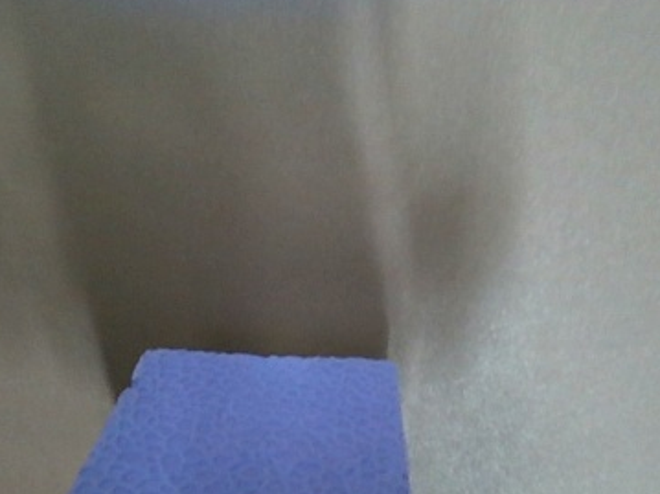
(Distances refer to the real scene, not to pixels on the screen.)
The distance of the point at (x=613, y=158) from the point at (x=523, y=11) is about 4 centimetres.
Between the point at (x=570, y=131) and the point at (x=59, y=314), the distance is 13 centimetres.
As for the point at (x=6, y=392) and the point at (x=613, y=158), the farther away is the point at (x=6, y=392).
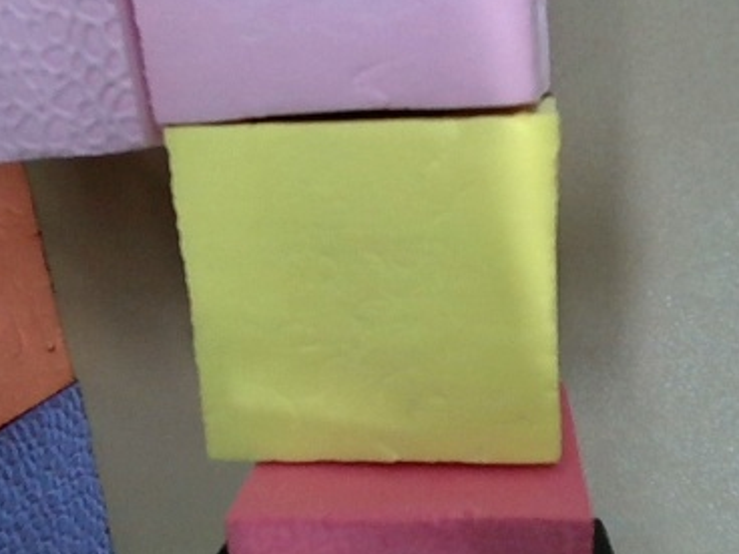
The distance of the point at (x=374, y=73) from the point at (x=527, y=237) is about 3 centimetres.
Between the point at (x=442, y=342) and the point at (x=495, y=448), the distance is 2 centimetres.
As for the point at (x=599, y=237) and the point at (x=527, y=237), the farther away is the point at (x=599, y=237).
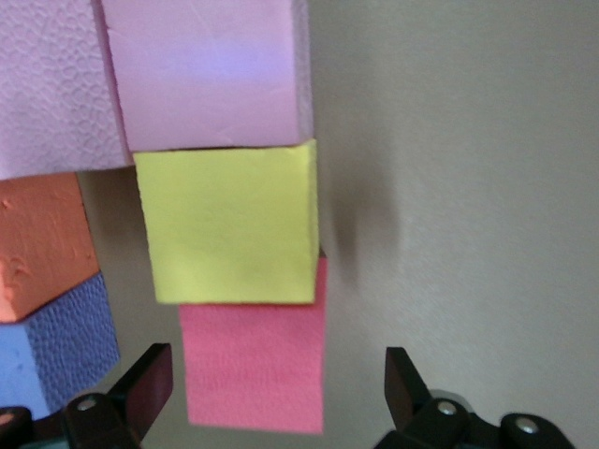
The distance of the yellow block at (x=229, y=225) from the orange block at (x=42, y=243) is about 11 centimetres.
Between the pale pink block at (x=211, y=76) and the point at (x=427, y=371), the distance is 19 centimetres.
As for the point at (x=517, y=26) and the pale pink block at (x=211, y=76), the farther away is the point at (x=517, y=26).
